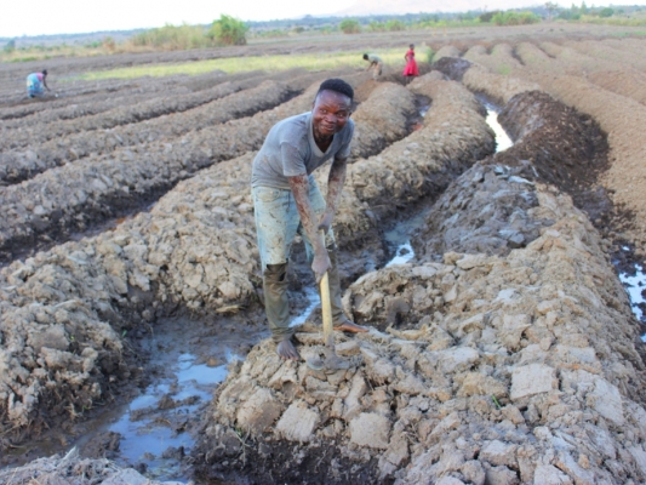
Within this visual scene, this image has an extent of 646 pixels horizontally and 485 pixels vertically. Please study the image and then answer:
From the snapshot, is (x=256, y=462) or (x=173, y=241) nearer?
(x=256, y=462)

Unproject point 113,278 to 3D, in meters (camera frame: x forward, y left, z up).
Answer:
(5.87, 2.07, -0.35)

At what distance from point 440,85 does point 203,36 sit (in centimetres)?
4017

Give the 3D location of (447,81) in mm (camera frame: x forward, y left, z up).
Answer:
(19476, -4070, 5237)

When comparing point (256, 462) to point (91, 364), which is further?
point (91, 364)

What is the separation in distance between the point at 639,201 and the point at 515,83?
34.3ft

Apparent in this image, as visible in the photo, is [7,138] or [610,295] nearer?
[610,295]

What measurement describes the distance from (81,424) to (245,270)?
233 cm

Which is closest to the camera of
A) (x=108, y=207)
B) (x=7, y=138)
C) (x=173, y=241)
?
(x=173, y=241)

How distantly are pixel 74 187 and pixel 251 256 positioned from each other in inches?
161

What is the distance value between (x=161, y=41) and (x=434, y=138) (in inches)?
1877

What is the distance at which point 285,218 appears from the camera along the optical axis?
397 cm

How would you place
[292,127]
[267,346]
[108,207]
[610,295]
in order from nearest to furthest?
[292,127] < [267,346] < [610,295] < [108,207]

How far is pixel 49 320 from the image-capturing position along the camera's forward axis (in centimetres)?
483

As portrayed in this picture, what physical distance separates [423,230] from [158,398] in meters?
4.44

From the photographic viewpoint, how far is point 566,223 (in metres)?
6.12

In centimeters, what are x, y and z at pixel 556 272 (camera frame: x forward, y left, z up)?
(493, -193, -24)

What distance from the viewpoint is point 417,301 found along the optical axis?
5.24 metres

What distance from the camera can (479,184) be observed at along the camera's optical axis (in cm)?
803

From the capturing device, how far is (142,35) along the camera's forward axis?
5363 centimetres

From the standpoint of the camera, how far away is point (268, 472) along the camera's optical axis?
12.4 ft

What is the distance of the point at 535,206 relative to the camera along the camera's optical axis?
693 centimetres

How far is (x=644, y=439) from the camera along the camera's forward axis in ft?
11.1
